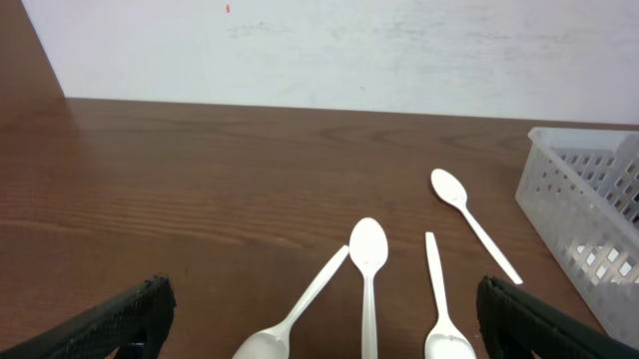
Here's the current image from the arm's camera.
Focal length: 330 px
Of the spot at pixel (354,32) and the spot at pixel (42,302), the lower depth value goes to the spot at pixel (42,302).
For the spot at pixel (586,141) versus the spot at pixel (624,293), closer to the camera is the spot at pixel (624,293).
Of the two, the spot at pixel (348,304) and the spot at pixel (189,86), the farther is the spot at pixel (189,86).
